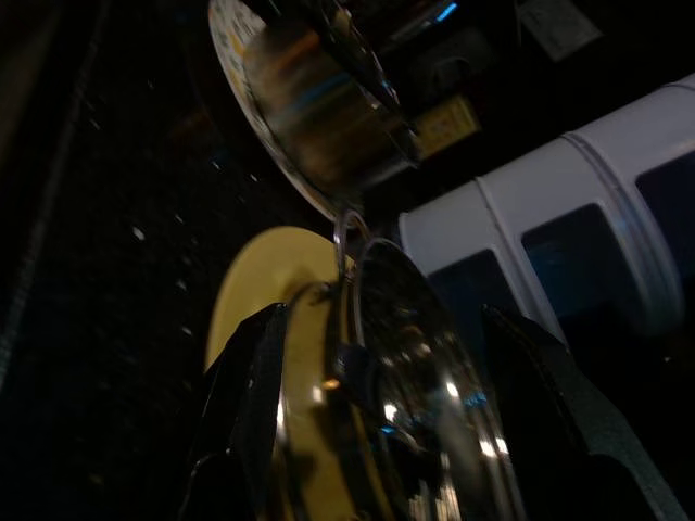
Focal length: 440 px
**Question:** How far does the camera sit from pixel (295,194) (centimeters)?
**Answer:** About 30.8cm

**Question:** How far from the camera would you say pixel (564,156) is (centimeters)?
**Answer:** About 44.4cm

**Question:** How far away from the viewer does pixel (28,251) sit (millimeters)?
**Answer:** About 122mm

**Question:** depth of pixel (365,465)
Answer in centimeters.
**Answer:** About 13.6cm

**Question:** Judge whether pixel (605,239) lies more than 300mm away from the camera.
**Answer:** Yes

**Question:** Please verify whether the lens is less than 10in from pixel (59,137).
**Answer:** Yes

